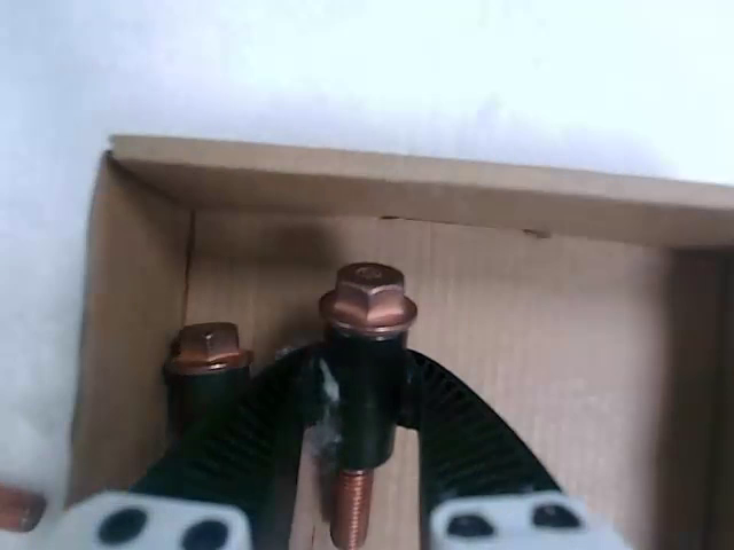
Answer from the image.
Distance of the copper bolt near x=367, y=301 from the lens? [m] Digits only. 0.099
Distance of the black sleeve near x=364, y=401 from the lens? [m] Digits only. 0.111
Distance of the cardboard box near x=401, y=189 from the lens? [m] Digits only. 0.100
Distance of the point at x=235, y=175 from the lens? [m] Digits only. 0.097
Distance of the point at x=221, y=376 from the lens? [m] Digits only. 0.124
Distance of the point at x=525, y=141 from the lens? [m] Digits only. 0.142
